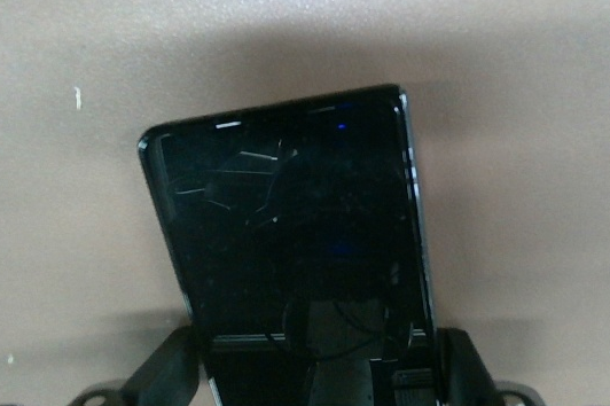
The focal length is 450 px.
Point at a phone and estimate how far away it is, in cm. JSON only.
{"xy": [287, 202], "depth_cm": 12.0}
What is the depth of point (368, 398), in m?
0.14
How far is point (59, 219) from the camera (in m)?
0.13
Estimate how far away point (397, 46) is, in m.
0.12
